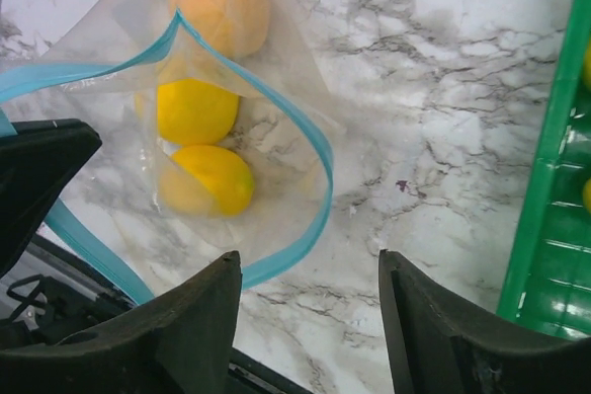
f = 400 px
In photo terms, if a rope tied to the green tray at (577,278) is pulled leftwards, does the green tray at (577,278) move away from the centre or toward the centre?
Toward the centre.
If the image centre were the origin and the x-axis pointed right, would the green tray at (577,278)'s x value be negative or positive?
Positive.
